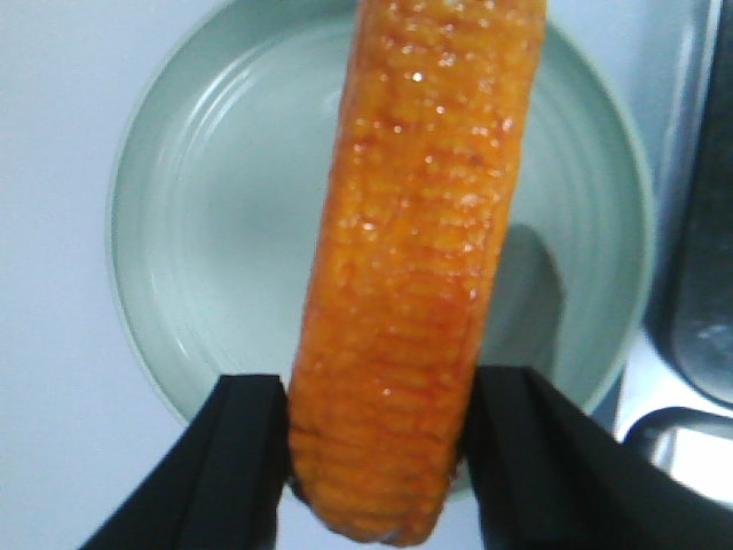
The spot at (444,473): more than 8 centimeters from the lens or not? yes
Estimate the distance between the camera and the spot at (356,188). 10.3 centimeters
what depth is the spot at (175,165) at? 23.4 centimeters
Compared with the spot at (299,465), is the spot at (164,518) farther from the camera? no
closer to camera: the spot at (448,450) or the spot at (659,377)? the spot at (448,450)
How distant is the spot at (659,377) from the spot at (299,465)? 12.2 centimeters
